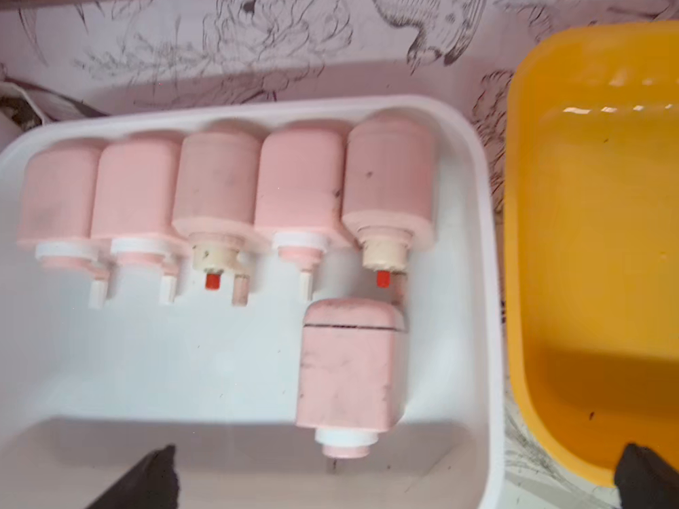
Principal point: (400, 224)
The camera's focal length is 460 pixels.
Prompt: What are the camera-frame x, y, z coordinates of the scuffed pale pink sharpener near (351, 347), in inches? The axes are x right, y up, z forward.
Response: [-1.0, -2.7, 10.2]

